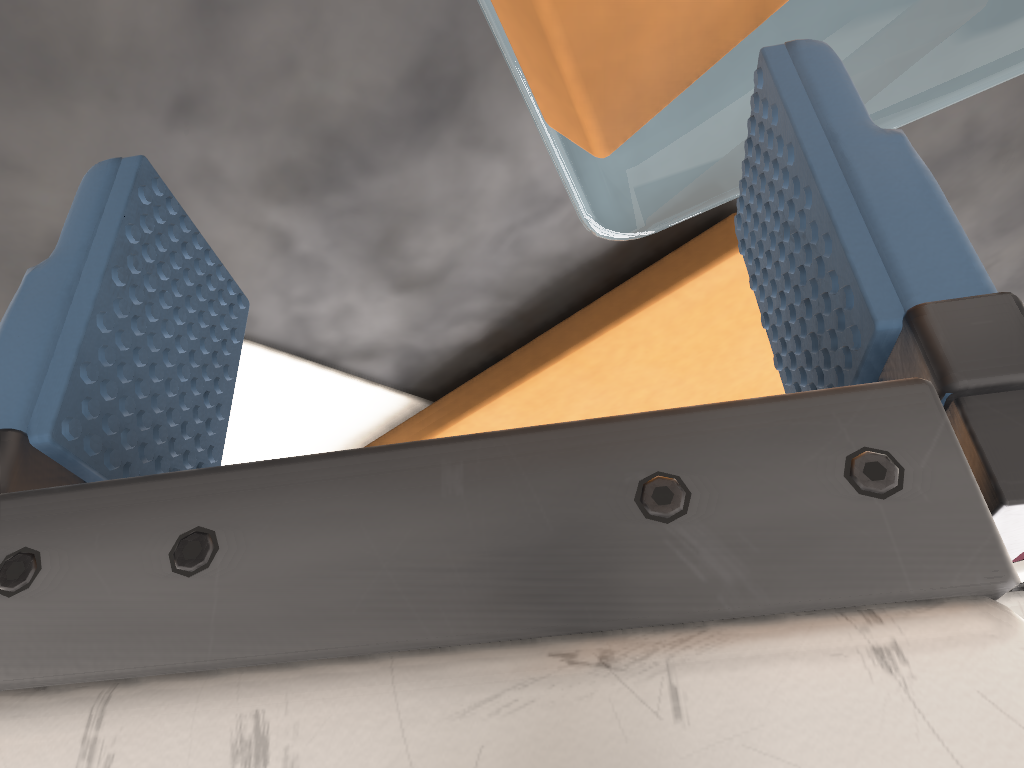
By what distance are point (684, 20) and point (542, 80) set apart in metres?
0.021

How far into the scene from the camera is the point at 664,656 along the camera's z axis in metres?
0.056

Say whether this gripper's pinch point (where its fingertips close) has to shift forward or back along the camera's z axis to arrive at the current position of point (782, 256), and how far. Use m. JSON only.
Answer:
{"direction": "back", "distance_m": 0.019}

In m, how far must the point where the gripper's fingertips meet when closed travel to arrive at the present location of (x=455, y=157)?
0.068

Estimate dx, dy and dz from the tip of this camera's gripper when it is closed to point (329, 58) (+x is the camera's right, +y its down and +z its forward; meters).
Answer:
(-0.032, -0.039, 0.035)

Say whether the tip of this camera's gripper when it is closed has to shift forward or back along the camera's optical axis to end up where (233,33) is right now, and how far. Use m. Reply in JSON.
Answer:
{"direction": "forward", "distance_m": 0.026}

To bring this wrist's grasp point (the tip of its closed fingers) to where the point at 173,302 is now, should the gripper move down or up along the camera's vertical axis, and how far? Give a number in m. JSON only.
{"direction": "down", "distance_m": 0.020}

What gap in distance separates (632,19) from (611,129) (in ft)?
0.049

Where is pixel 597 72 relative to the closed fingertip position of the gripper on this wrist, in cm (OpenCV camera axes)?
(2.0, -0.9, -2.8)

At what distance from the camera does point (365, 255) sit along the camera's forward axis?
0.692 feet

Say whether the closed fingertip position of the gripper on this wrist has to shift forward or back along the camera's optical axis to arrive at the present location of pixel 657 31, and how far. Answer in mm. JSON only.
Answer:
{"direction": "back", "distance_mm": 26}

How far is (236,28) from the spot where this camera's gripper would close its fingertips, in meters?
0.069

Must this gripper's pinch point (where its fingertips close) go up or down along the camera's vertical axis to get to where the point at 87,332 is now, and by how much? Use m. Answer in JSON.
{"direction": "down", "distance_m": 0.026}

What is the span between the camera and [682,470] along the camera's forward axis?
6.5cm

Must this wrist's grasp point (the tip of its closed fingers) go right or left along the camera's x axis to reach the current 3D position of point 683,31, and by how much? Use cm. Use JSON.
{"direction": "right", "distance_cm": 3.2}

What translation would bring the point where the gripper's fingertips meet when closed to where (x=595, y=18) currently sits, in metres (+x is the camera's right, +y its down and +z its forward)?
(0.019, -0.014, -0.033)

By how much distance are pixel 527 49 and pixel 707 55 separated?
0.028m

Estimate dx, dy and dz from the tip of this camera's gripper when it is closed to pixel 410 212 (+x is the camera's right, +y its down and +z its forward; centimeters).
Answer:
(-2.0, -1.4, 7.4)

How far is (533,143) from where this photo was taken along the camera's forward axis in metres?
0.191

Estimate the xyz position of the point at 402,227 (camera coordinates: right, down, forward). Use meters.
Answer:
(-0.031, -0.044, 0.205)
